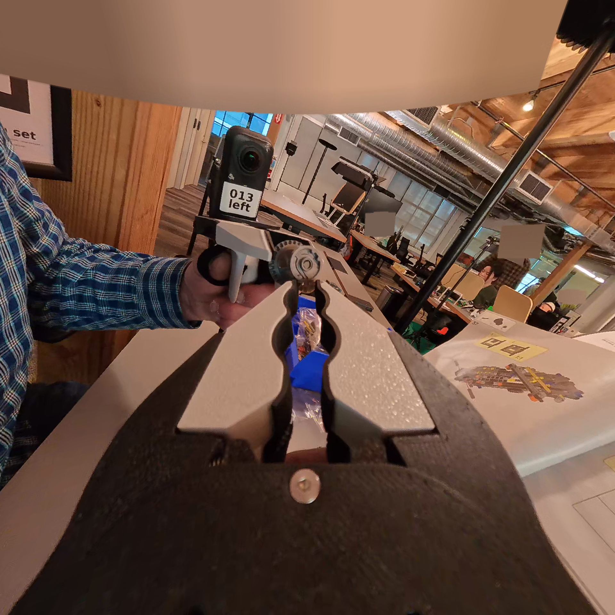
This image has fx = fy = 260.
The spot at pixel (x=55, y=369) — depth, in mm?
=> 723 millimetres
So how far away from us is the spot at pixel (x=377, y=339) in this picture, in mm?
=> 92 millimetres
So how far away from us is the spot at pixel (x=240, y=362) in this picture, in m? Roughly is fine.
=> 0.08 metres
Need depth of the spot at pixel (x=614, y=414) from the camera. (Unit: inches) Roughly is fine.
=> 9 inches
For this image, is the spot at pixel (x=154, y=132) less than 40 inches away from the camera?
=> yes
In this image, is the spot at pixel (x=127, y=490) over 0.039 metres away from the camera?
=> yes
